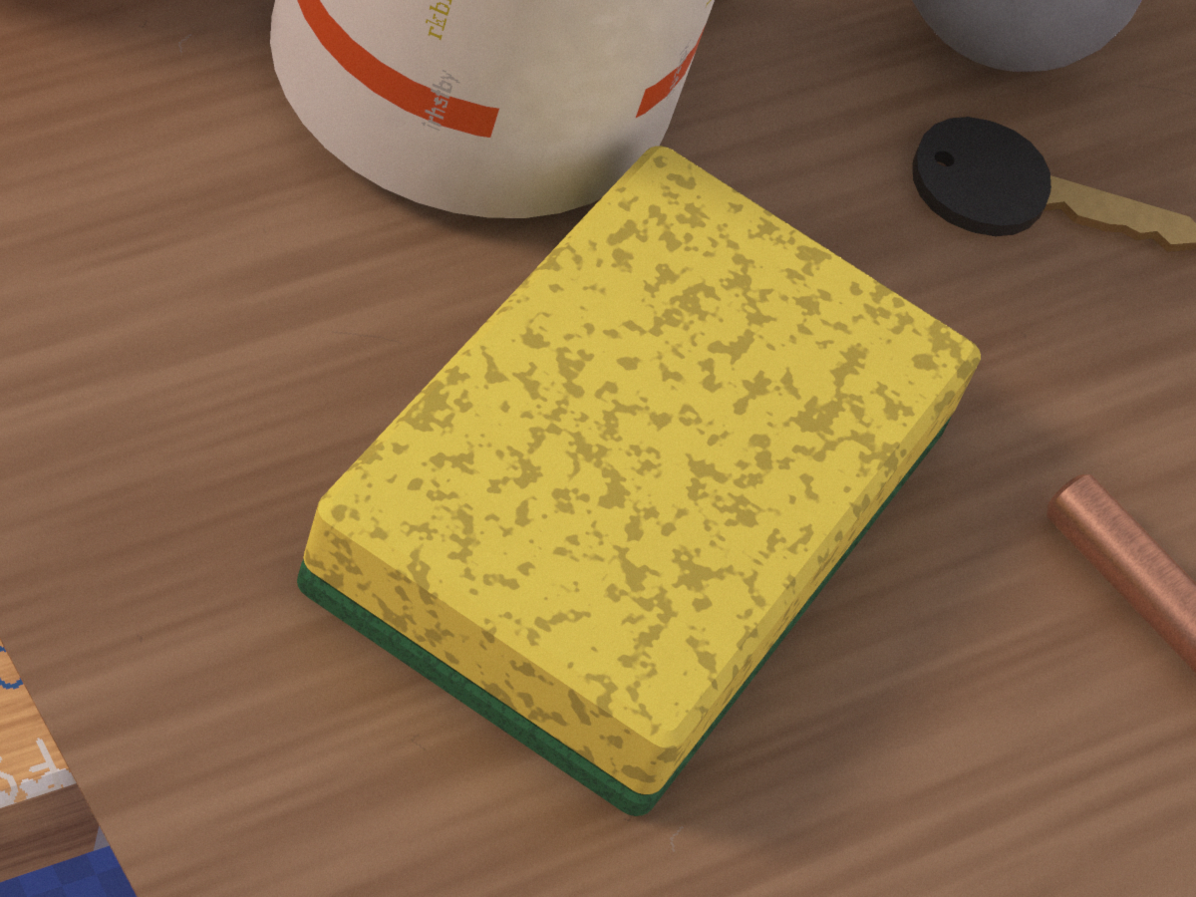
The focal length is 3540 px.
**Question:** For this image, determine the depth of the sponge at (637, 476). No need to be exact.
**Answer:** 59 centimeters

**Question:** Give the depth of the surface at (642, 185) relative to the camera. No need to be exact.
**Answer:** 63 centimeters

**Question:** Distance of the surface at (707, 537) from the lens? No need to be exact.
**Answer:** 59 centimeters

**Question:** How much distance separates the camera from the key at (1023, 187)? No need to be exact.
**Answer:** 68 centimeters

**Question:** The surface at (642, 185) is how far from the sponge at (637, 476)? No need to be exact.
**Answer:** 6 centimeters

